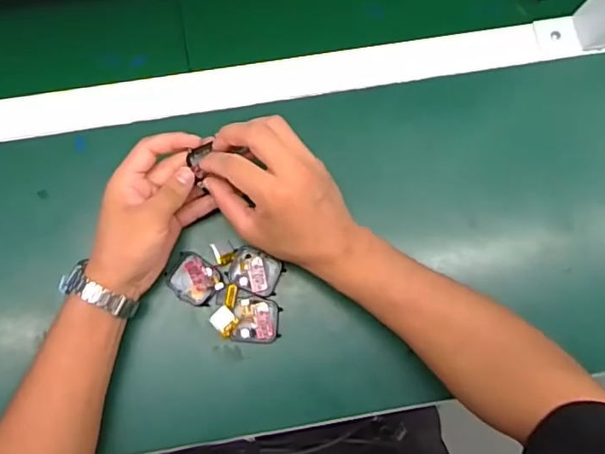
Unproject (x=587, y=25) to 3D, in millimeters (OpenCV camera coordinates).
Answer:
(266, -189, 515)

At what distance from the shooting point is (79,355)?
1.318 feet

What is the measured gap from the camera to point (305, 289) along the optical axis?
47.1 centimetres

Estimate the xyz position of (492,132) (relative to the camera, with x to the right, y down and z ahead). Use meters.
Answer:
(0.181, -0.090, 0.519)

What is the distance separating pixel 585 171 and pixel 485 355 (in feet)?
0.72

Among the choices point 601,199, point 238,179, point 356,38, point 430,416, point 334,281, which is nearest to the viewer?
point 238,179

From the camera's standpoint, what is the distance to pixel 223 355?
18.15 inches

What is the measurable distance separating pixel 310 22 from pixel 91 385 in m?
0.41

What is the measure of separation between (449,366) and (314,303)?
122 millimetres

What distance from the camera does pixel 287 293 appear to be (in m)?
0.47

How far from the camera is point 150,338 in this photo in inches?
17.79

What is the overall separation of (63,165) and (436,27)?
1.320 feet

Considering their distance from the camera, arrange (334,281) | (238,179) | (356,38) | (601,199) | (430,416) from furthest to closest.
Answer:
(430,416) → (356,38) → (601,199) → (334,281) → (238,179)

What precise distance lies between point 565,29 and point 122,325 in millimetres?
498

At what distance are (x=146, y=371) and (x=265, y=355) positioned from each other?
4.07 inches

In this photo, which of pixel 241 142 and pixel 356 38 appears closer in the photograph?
pixel 241 142

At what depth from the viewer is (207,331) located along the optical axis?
1.516ft

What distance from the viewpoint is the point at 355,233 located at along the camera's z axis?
422 millimetres

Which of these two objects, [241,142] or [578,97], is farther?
[578,97]

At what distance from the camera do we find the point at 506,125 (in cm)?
52.0

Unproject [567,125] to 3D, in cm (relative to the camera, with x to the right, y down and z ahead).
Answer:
(24.9, -9.6, 51.5)

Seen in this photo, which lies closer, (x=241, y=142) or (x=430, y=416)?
(x=241, y=142)

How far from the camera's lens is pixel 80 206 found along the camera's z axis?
0.49 m
